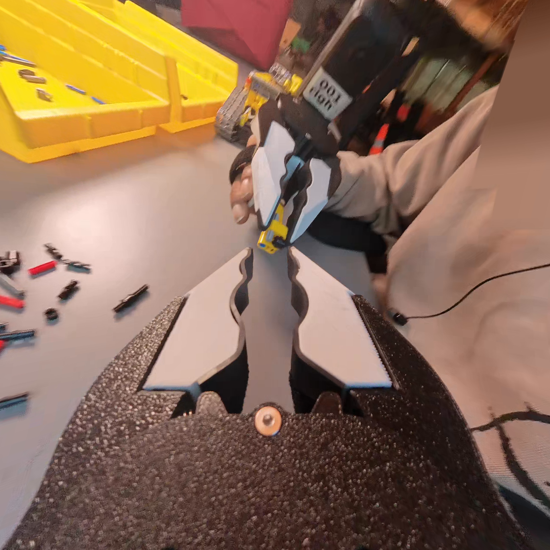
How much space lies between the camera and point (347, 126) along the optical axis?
1100 mm

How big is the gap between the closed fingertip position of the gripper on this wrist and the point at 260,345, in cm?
9.2

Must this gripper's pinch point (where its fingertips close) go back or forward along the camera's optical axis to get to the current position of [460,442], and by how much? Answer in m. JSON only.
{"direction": "back", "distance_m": 0.100}

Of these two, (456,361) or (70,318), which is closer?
(70,318)

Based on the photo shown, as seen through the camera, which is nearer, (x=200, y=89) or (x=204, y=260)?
(x=204, y=260)

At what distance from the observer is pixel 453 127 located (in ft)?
1.002

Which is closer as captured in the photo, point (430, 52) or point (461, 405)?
point (461, 405)

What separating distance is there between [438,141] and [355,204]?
13.0 centimetres

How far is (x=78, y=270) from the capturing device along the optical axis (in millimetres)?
182

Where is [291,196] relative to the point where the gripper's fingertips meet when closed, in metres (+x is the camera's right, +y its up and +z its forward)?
(0.016, 0.066, 0.081)

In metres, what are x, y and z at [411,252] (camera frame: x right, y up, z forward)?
(0.171, 0.028, 0.289)

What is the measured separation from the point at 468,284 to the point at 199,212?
0.298 metres

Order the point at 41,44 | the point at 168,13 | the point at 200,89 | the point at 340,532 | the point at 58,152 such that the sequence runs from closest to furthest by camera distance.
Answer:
1. the point at 340,532
2. the point at 58,152
3. the point at 41,44
4. the point at 200,89
5. the point at 168,13

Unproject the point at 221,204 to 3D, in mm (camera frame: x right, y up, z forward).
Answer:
(-73, 96, 317)

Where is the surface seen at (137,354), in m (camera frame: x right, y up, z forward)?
(-0.042, -0.025, 0.072)

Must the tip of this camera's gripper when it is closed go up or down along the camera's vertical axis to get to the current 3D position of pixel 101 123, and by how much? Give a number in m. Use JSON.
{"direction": "up", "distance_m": 0.153}

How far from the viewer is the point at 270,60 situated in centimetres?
80.8

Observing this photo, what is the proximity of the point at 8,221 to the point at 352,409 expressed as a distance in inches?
10.92

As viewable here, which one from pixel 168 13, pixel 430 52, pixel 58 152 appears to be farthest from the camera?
pixel 430 52

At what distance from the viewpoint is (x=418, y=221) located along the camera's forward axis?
0.300 m

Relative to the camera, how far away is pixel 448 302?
23.0cm

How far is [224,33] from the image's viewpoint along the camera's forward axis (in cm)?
74.3

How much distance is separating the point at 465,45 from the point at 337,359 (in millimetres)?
6867

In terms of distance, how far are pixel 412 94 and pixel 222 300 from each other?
6442mm

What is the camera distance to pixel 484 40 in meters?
4.139

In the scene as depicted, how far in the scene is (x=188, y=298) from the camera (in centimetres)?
9.5

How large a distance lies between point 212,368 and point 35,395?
0.445 feet
